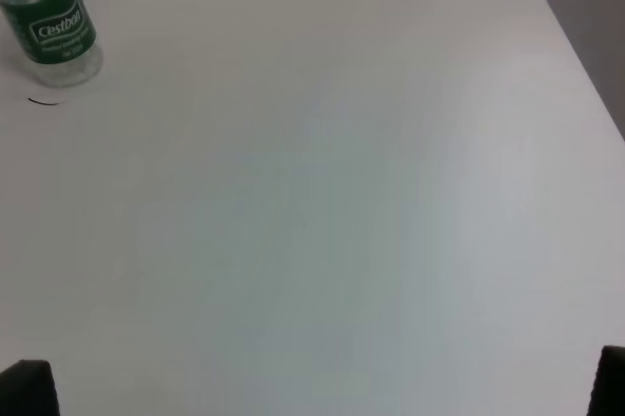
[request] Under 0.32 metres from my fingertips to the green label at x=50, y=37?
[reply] No.
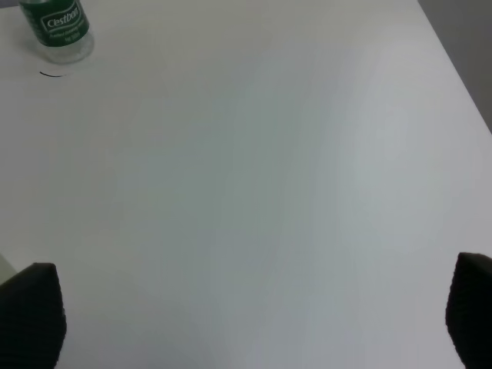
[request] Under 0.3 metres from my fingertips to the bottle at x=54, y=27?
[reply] No.
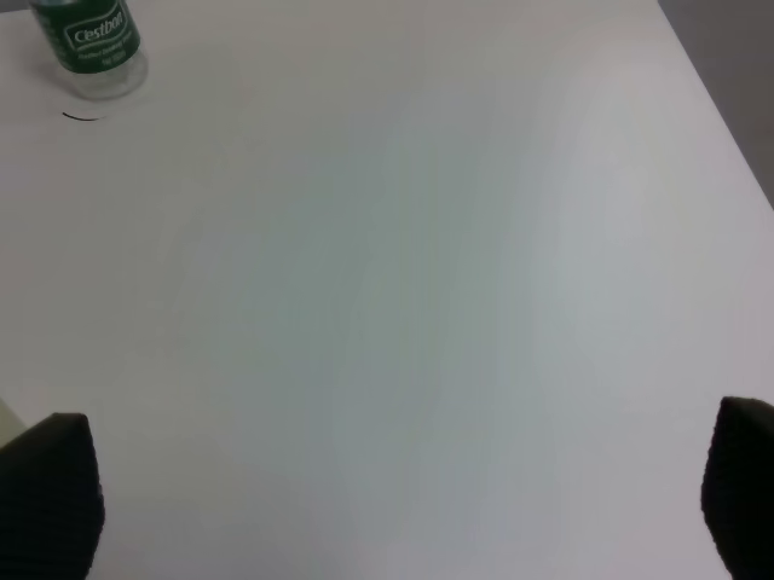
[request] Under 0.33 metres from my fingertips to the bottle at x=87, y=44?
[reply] No.
